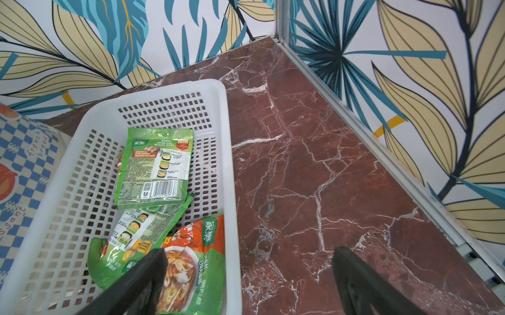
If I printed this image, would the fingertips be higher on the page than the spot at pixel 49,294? Yes.
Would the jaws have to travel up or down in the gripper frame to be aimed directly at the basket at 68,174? Down.
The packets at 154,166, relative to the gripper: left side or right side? Left.
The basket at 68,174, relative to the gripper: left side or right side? Left.
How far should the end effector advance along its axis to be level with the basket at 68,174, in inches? About 6.5in.
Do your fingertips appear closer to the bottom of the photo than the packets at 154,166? Yes.
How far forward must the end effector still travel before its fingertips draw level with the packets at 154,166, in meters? About 0.230m.
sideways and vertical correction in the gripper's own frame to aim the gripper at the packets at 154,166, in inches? Left: 7.2in, then down: 3.2in.
